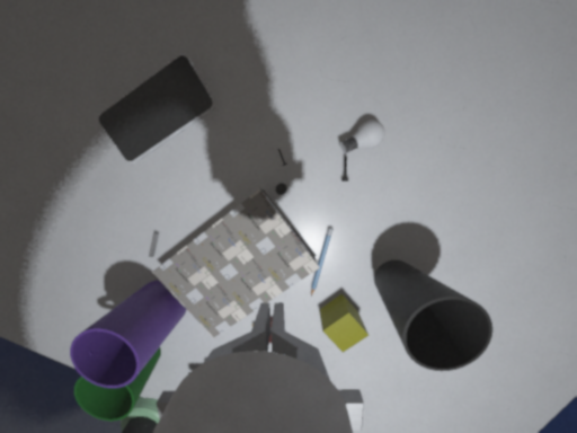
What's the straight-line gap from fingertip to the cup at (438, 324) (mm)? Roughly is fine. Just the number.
222
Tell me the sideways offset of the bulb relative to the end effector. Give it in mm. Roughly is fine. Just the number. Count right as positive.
101
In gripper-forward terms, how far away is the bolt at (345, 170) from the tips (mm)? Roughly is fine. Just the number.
149
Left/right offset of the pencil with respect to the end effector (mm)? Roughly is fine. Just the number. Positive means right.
59
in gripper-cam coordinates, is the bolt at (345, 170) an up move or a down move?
up
